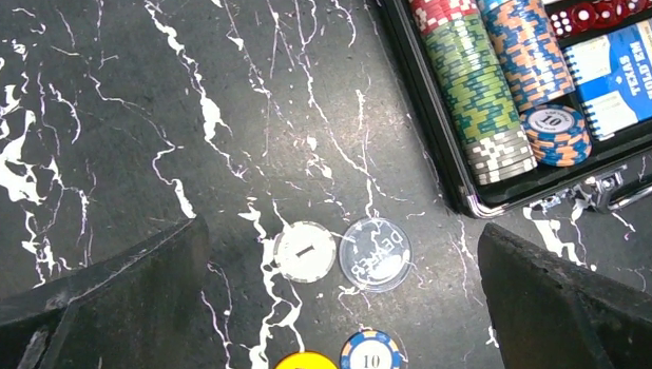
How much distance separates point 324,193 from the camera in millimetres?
307

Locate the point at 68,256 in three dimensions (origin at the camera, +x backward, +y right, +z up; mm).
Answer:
(-291, -161, -45)

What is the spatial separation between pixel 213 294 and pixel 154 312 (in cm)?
19.4

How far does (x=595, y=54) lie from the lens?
29.7 cm

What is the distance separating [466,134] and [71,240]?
25.6cm

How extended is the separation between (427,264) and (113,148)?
0.22m

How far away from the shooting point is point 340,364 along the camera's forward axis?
0.997 ft

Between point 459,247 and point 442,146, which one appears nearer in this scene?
point 442,146

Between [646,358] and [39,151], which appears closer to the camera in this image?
[646,358]

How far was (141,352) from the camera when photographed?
105mm

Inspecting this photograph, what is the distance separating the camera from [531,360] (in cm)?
10.5

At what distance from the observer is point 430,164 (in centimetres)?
31.4

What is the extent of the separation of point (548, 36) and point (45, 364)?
298mm

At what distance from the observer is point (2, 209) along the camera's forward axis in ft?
0.95

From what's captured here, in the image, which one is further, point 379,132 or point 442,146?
point 379,132

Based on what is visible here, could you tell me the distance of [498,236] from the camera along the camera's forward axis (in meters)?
0.13

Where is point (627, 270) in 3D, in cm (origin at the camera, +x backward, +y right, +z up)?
(-32.5, 22.2, -6.3)

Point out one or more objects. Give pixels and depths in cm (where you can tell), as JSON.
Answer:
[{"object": "clear dealer button", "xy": [374, 254]}, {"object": "white button", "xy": [306, 253], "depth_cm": 29.9}, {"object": "bench", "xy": [68, 76], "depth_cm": 29.4}]
